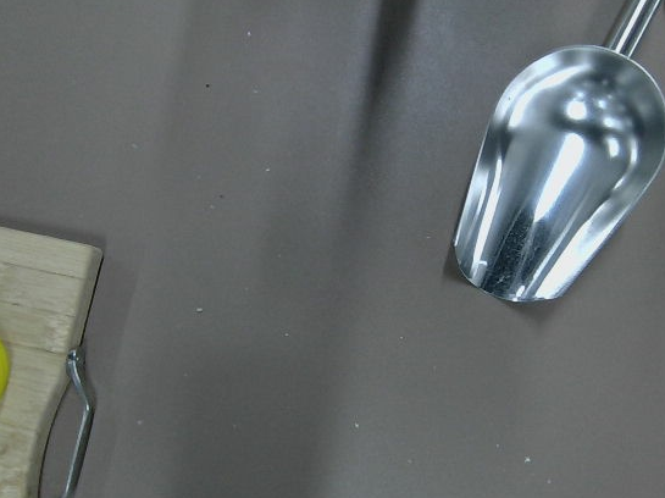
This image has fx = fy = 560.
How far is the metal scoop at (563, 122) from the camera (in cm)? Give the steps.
True span ≈ 9.7 cm
Opposite edges: (510, 81), (647, 188)
Apparent span = sqrt((647 - 510)^2 + (188 - 81)^2) = 174 px
Distance = focal length * true span / apparent span = 560 * 9.7 / 174 = 31.2 cm
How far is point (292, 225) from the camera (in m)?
0.35
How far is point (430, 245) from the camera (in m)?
0.35
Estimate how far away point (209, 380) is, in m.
0.34
